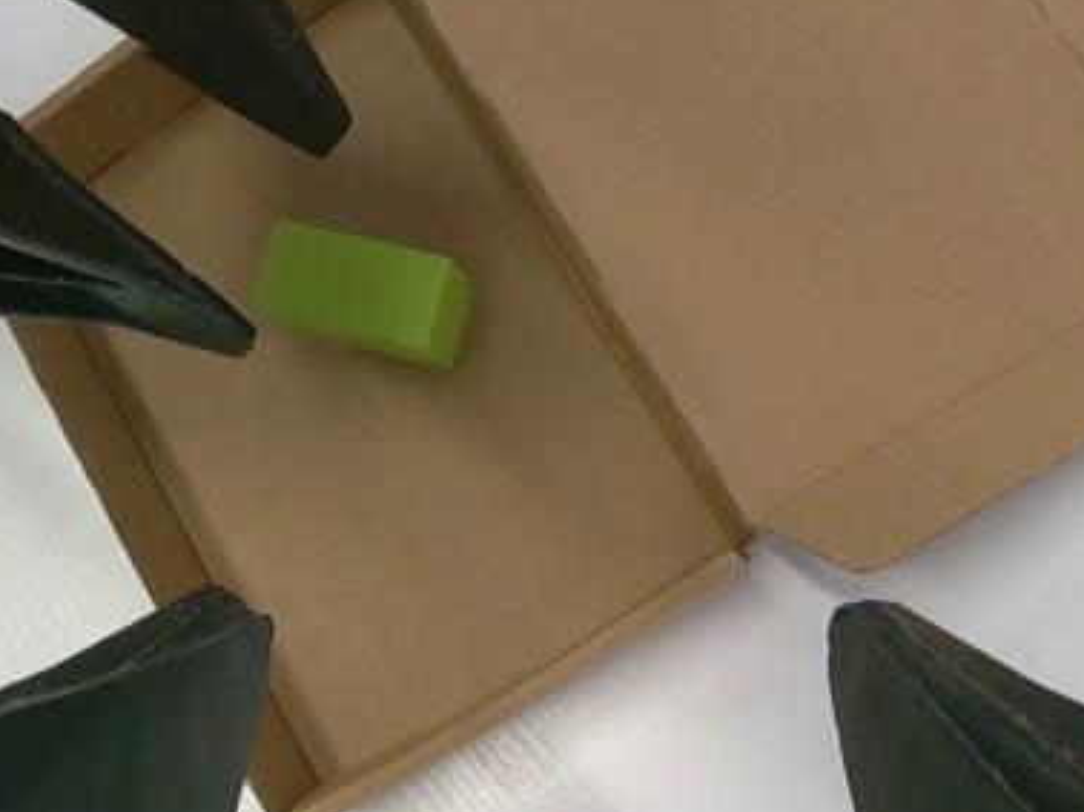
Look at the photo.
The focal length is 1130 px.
Starting from the centre of the picture, which direction leads toward the box located at column 838, row 170, right or left?
Answer:
right
Suppose the box located at column 838, row 170 and a cup placed at the exact middle of the image trade positions. Which way does the cup travel, left or right?
Answer:
right
